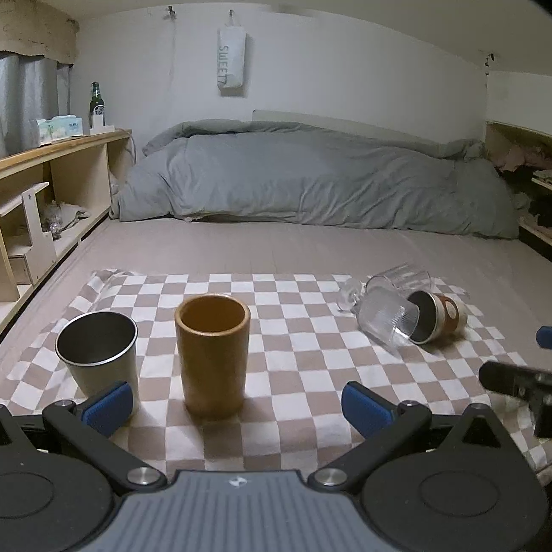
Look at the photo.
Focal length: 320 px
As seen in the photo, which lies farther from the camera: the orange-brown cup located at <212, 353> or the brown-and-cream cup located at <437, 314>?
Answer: The brown-and-cream cup, it's more distant.
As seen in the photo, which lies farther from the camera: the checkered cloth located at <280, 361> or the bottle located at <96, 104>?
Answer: The bottle, it's more distant.
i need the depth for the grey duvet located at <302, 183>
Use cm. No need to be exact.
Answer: Roughly 110 cm.
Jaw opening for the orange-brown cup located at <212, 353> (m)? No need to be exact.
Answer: Around 0.07 m across.
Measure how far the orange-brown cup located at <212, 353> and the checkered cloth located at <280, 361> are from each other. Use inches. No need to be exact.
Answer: My estimate is 6 in.
